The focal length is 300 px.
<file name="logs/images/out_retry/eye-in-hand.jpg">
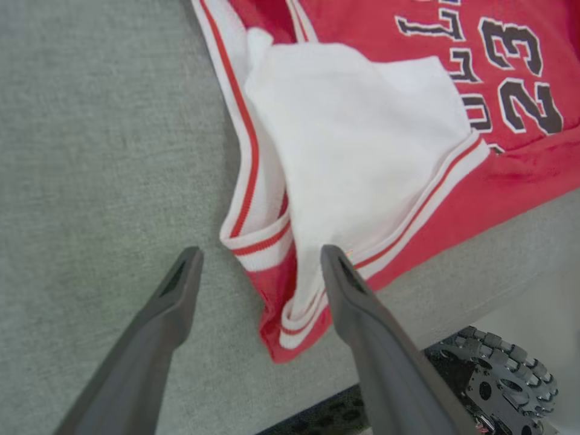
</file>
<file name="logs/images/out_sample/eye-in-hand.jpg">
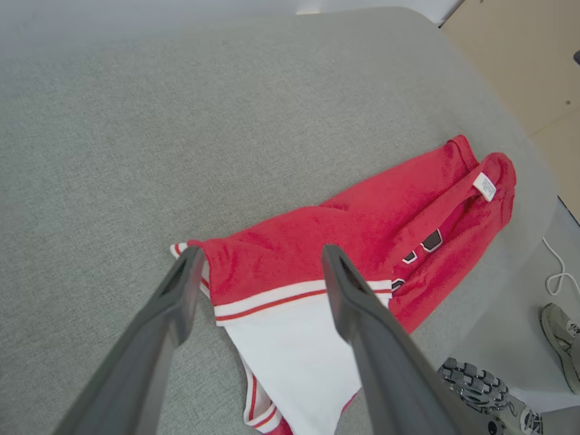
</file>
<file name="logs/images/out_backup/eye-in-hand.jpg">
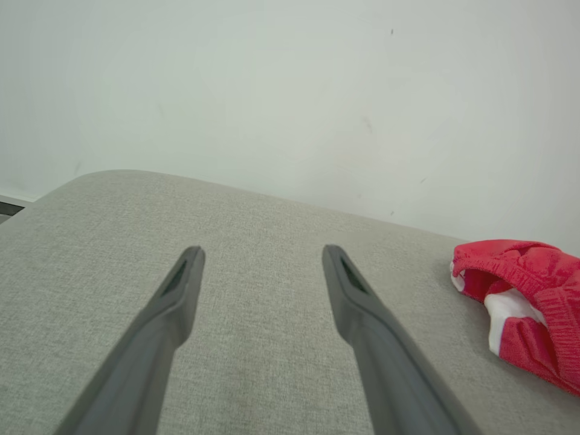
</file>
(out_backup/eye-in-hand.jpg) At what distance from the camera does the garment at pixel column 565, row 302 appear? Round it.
~8 inches.
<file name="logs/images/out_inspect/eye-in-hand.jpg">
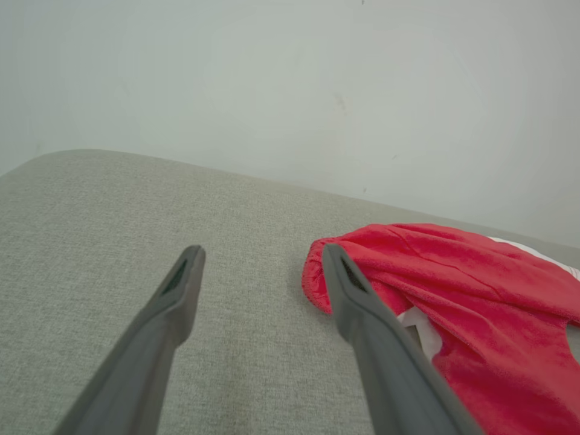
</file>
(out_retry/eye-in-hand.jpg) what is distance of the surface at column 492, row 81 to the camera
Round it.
~8 inches.
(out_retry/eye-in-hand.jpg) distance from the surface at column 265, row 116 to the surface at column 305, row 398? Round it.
~5 inches.
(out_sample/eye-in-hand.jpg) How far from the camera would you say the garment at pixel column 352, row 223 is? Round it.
~11 inches.
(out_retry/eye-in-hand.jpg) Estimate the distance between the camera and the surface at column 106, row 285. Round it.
~4 inches.
